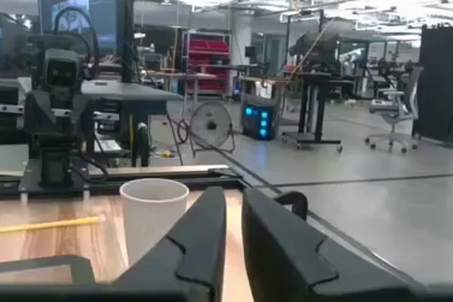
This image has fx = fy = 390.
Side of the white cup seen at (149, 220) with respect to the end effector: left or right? Pretty sure it's left.
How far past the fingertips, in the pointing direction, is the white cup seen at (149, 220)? Still 27.8 centimeters.
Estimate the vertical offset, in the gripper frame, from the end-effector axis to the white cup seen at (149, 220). The gripper should go 18.5 centimeters down.
